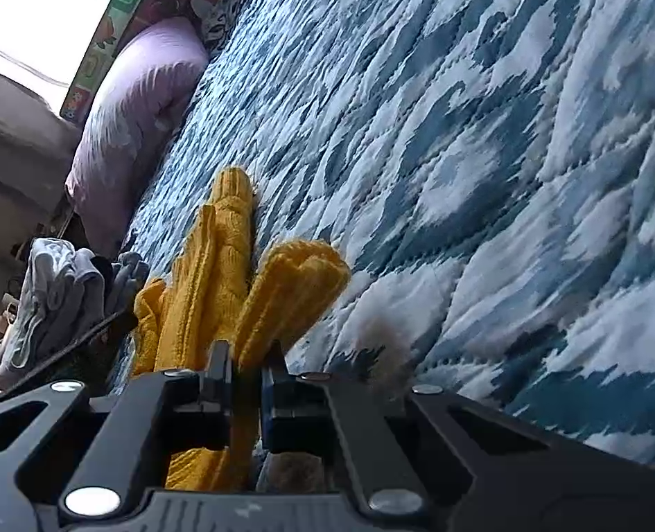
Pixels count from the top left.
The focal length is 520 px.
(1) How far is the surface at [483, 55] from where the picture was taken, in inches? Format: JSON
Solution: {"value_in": 7.3}
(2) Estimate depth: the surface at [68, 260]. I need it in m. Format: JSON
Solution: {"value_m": 0.624}
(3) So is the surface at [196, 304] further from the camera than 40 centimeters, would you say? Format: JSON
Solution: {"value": false}
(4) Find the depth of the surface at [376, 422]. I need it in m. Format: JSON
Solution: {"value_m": 0.081}
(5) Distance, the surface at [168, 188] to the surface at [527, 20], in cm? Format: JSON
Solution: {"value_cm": 83.8}
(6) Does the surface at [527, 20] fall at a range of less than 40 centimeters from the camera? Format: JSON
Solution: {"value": true}
